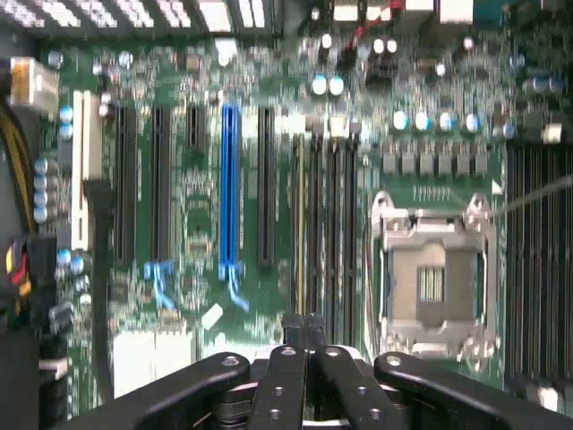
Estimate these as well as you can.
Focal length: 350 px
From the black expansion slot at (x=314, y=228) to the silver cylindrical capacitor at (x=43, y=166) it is 15.9cm.
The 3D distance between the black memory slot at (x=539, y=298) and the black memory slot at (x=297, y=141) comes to 16.5cm.
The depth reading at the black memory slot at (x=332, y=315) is 20.1cm.
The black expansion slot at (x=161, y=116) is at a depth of 20.1cm.
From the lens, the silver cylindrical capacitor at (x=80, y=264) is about 19.9cm away.
